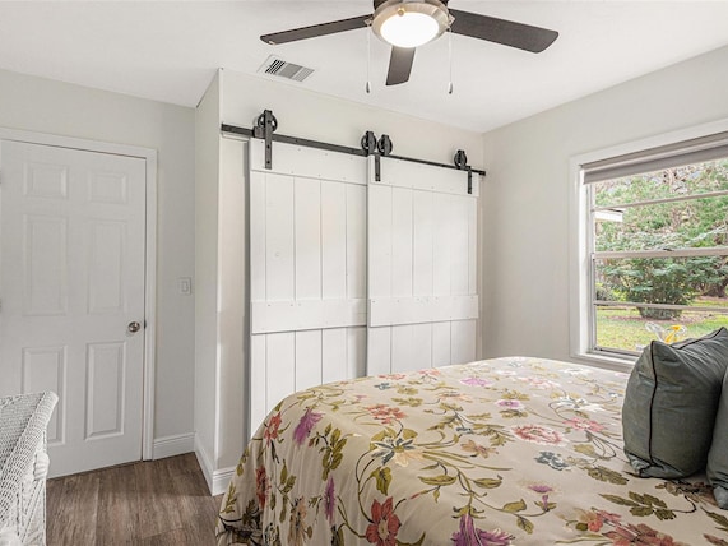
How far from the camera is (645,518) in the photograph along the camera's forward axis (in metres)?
0.82

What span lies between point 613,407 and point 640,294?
1.59m

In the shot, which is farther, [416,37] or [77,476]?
[77,476]

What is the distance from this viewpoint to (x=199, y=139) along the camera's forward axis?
2950 millimetres

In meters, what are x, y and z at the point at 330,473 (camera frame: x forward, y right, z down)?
(1.18, -0.09, 0.56)

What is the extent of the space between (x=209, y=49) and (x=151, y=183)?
1062 millimetres

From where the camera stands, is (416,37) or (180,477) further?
(180,477)

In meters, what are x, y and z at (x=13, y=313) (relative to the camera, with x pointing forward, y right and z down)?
(2.49, -2.10, 0.24)

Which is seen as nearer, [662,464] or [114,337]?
[662,464]

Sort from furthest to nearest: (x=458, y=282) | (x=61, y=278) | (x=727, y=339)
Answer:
(x=458, y=282) → (x=61, y=278) → (x=727, y=339)

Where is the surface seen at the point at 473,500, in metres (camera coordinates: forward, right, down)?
(0.88, 0.23, 0.47)

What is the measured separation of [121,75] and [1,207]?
1050mm

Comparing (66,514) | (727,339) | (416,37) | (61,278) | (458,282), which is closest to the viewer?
(727,339)

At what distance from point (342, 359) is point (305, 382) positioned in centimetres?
30

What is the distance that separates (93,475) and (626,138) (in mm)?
3979

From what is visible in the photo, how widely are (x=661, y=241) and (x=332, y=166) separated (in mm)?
2122

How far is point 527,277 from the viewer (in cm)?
327

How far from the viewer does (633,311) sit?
9.10 feet

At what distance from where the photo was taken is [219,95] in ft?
8.07

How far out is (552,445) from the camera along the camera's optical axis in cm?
115

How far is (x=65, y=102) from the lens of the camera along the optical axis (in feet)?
8.63

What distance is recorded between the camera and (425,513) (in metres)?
0.89

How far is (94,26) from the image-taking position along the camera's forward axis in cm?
203
